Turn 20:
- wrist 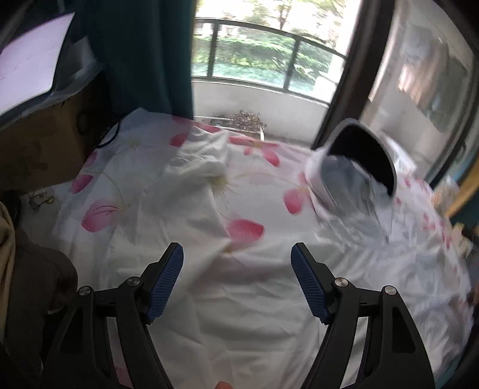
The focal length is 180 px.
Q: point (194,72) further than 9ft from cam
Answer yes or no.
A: no
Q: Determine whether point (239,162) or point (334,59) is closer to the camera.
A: point (239,162)
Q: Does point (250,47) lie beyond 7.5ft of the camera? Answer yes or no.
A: no
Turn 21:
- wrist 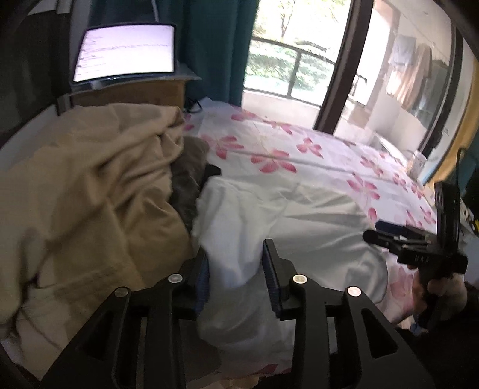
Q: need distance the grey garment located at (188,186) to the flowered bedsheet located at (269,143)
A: 1.0ft
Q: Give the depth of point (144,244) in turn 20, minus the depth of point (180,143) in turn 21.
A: -0.2ft
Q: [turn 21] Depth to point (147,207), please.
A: 0.4ft
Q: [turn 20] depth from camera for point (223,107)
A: 5.3ft
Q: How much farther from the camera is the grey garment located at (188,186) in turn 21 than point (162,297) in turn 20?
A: 0.4ft
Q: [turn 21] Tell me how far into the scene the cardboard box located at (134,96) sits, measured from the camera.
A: 1.0ft
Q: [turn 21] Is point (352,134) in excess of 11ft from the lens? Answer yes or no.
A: no
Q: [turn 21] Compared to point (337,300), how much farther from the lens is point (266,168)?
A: 1.0ft
